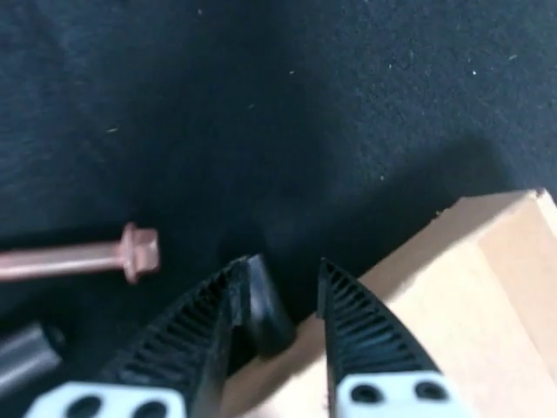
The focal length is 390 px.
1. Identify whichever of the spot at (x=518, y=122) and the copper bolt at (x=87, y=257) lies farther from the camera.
The spot at (x=518, y=122).
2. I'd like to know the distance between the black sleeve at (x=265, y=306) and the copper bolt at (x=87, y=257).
About 2.5 in.
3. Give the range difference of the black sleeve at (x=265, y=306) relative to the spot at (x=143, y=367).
It's 2.1 in deeper.
